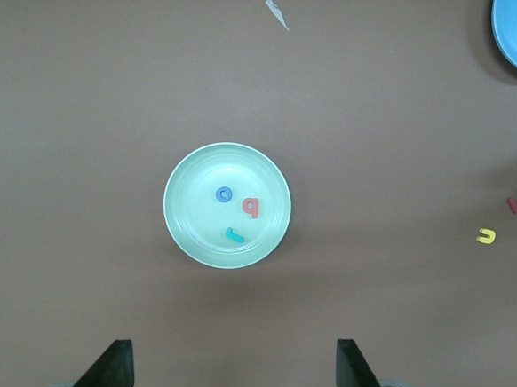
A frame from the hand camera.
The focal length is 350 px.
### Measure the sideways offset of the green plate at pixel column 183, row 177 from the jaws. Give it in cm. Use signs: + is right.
-10.5

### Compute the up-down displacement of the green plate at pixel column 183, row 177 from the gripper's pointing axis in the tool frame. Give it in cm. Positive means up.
9.1

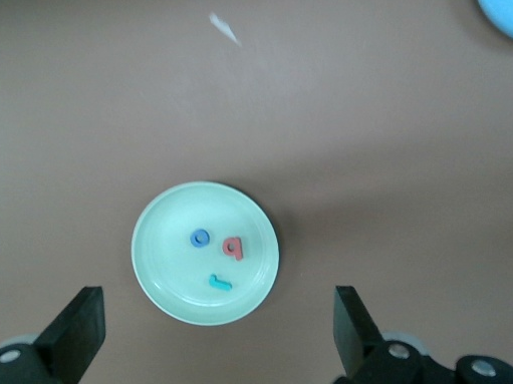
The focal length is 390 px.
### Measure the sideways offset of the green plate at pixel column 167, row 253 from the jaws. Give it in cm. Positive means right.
-9.8

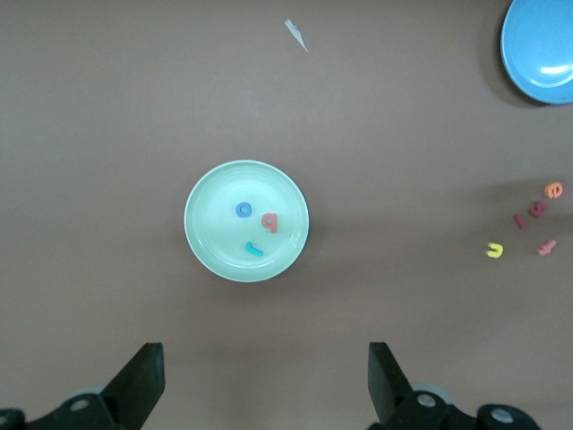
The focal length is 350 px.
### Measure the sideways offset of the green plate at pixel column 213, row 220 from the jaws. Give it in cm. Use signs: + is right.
-11.4

